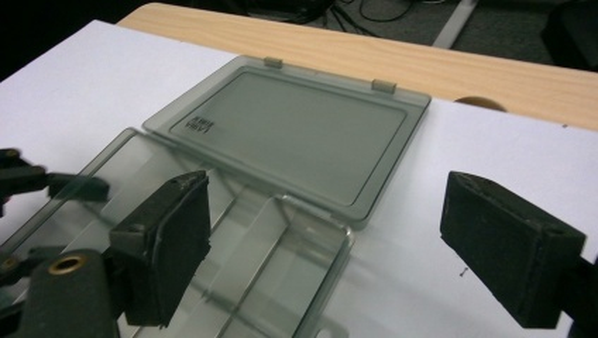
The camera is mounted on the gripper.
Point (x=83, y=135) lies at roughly 31.3 centimeters from the camera.
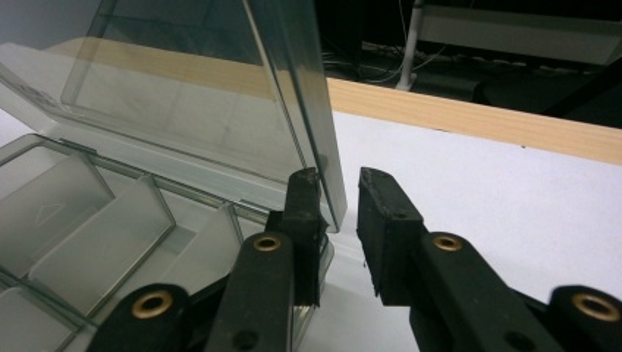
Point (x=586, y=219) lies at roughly 18.0 centimeters from the camera.
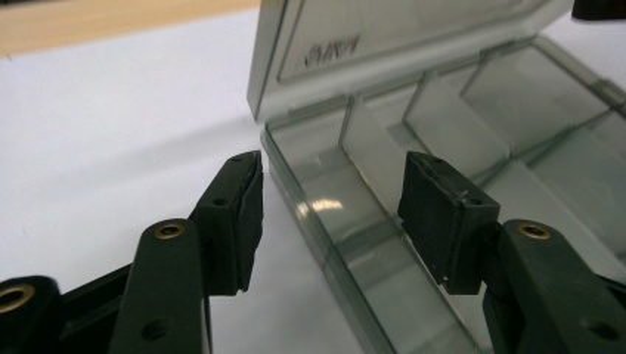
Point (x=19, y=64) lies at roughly 20.8 centimeters from the camera.
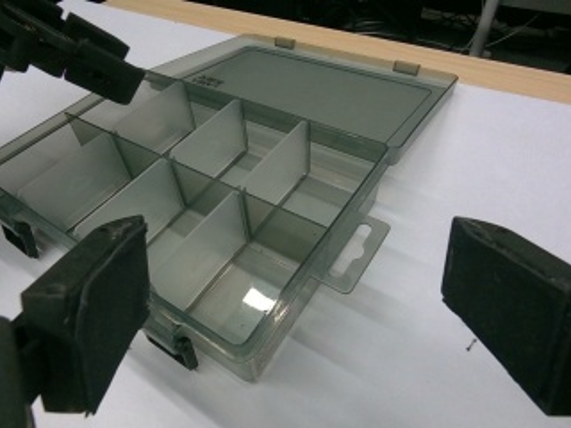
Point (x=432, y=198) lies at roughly 23.3 centimeters from the camera.
